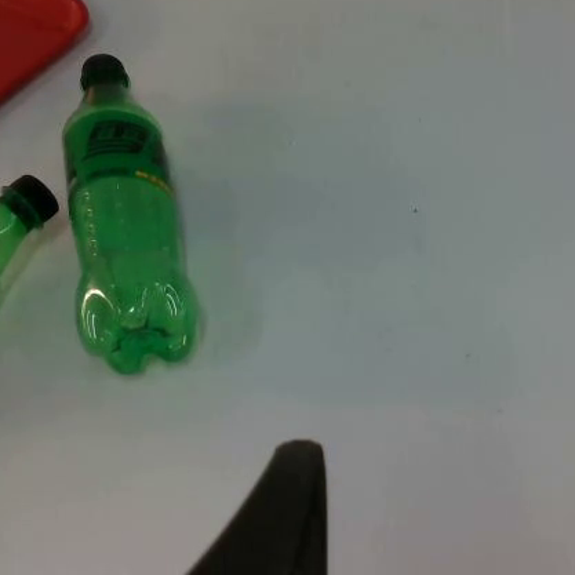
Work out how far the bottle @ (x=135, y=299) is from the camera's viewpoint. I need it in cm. Its depth is about 43.5 centimetres.
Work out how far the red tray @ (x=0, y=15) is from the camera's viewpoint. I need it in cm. Its depth is about 66.5 centimetres.
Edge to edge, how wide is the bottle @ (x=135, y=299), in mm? That'd be about 55 millimetres.
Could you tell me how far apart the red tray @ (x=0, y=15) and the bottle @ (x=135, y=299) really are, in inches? Close to 14.0 inches.
